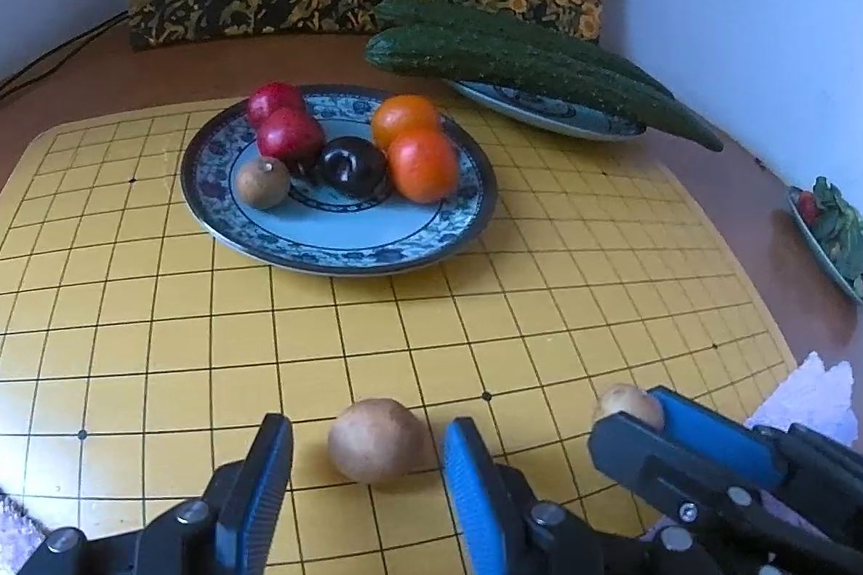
At what distance from the camera does the orange at (422, 158) appear?
1) 0.116 m
2) 0.075 m
3) 0.278 m
4) 0.180 m
Answer:
4
At what distance from the camera does the blue-patterned plate at (320, 231) appear?
1) 0.304 m
2) 0.183 m
3) 0.504 m
4) 0.837 m
Answer:
2
At what distance from the camera does the brown round fruit at (260, 182) appear?
1) 0.036 m
2) 0.171 m
3) 0.016 m
4) 0.078 m
Answer:
2
How wide is the brown round fruit at (260, 182), for grasping purposes?
Answer:
0.023 m.
